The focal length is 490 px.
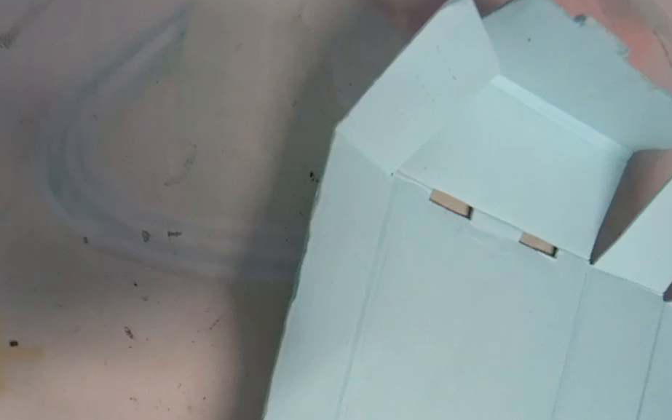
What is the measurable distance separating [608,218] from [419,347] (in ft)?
0.356

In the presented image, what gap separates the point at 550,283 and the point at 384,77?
0.118 metres

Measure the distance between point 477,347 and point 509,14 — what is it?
4.29 inches

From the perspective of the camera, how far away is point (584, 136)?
0.790 ft

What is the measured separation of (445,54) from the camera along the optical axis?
0.171m

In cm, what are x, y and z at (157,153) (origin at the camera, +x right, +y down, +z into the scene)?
(-5.9, -1.7, 16.0)

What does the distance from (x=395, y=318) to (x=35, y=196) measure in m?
0.131

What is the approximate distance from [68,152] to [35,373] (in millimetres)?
65

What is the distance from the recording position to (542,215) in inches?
8.96

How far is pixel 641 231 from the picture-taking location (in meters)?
0.232

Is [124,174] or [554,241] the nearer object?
[124,174]

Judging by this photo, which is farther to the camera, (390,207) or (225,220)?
(390,207)

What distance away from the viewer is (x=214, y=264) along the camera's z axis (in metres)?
0.161

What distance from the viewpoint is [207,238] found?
0.531 feet

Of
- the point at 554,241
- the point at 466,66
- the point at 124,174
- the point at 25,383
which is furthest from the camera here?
the point at 554,241

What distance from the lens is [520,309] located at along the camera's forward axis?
0.216 metres

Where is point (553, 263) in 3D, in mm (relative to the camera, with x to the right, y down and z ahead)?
(90, 24, 227)

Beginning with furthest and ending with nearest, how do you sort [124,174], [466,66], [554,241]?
[554,241], [466,66], [124,174]

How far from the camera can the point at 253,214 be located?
0.559ft

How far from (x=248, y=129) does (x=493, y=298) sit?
0.117 metres

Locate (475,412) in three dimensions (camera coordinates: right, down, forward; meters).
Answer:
(0.055, 0.077, 0.199)

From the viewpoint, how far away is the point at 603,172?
0.806 ft
